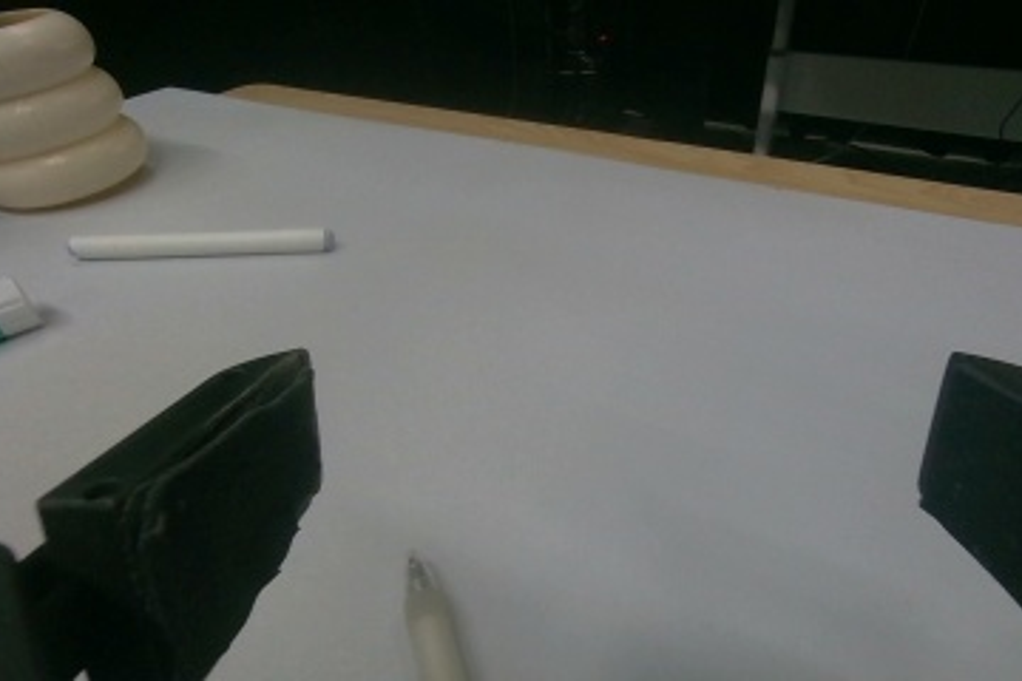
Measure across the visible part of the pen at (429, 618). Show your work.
Real size ≈ 1.3 cm
Opposite edges: (407, 623), (455, 613)
Apparent size = sqrt((455 - 407)^2 + (623 - 613)^2) = 49 px
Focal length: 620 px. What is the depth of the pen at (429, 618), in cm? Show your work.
Depth = focal length * real size / apparent size = 620 * 1.3 / 49 = 16.4 cm
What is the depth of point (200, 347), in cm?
27.6
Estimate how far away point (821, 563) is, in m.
0.183
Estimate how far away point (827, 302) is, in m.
0.287
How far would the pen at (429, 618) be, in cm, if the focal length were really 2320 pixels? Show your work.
Depth = focal length * real size / apparent size = 2320 * 1.3 / 49 = 61.6 cm
